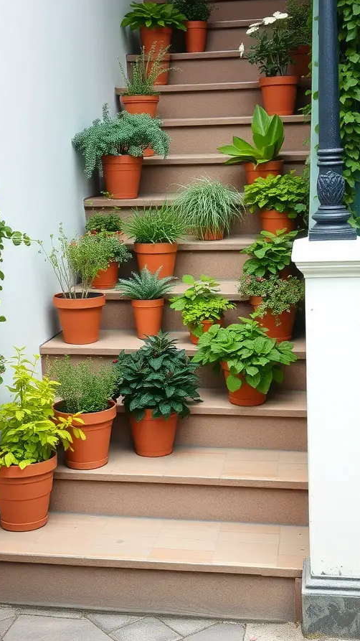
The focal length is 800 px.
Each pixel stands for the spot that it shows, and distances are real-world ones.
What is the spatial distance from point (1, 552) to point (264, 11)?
4.56 m

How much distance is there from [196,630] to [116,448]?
39.3 inches

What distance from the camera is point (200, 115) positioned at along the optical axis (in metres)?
5.24

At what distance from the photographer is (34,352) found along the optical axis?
379 centimetres

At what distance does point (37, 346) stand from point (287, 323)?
1.21m

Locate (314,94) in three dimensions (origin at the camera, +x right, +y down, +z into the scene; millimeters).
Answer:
(654, -1098, 3879)

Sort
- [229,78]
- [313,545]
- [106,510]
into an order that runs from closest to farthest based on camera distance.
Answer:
1. [313,545]
2. [106,510]
3. [229,78]

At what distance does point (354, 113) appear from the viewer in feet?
13.2

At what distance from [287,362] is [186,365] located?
0.43 m

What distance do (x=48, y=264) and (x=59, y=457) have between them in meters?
1.00

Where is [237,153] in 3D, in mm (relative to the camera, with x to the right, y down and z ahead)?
(313, -916, 4377)

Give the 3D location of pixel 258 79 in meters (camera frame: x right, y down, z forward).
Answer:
(0.52, -1.59, 5.26)

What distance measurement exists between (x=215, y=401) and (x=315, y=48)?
1.81 metres

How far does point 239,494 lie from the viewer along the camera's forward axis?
3.24 meters

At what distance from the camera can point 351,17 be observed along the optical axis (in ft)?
12.8

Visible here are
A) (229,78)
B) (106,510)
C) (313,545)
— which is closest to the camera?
(313,545)

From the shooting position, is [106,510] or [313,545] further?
[106,510]

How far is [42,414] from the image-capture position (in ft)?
10.6

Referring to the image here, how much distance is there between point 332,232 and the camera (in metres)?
2.61

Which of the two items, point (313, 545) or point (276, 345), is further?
point (276, 345)

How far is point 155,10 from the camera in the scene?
5.42 metres

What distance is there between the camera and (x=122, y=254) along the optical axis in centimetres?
413
